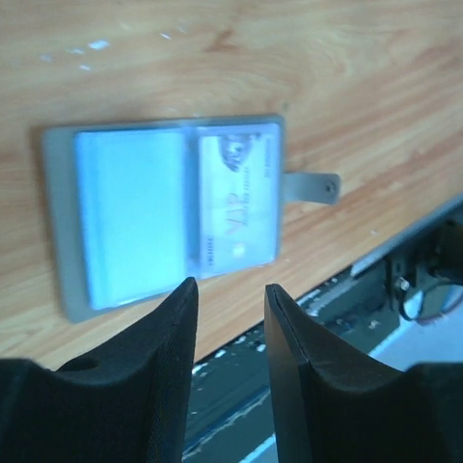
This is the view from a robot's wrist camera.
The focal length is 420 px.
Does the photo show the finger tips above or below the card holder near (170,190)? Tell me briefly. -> The finger tips appear below the card holder near (170,190) in the photo.
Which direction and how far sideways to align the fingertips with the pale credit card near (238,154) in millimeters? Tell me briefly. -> 2mm to the right, approximately.
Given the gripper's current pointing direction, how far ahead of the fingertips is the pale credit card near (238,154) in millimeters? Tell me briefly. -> 121mm or so.
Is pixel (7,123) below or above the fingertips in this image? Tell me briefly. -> In the image, pixel (7,123) is above the fingertips.
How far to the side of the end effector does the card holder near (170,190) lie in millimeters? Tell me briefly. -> Looks like 36mm to the left.
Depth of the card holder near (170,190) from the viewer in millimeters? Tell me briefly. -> Around 235mm.
